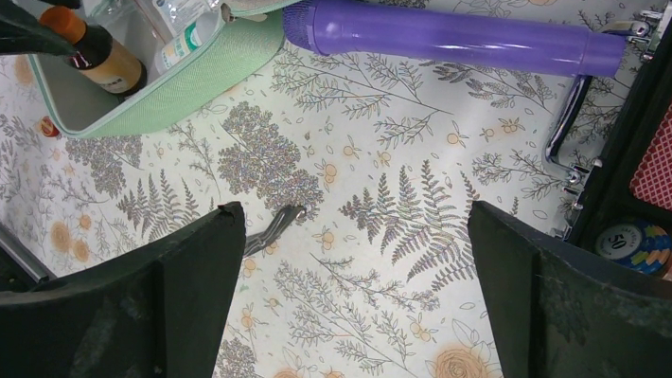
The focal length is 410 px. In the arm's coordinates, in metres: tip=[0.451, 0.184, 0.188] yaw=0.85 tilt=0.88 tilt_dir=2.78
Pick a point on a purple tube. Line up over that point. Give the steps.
Purple tube: pixel (454, 30)
Spot straight below the gripper: (451, 167)
Error right in the image ≈ 0.008 m
Error up in the image ≈ 0.094 m
Image right, in the arm's axes = (cos(yaw), sin(yaw)) = (cos(0.85), sin(0.85)) = (0.660, 0.751)
Image up, in the arm's axes = (-sin(yaw), cos(yaw)) = (-0.751, 0.660)
Move = error right × image right + error up × image up = 0.008 × (0.660, 0.751) + 0.094 × (-0.751, 0.660) = (-0.065, 0.068) m
Target = tip + move = (0.451, 0.184) + (-0.065, 0.068) = (0.386, 0.252) m
Length of the move = √((-0.065)² + 0.068²) = 0.094 m
Lined up already (within 0.02 m)? 0.094 ≥ 0.02, so no
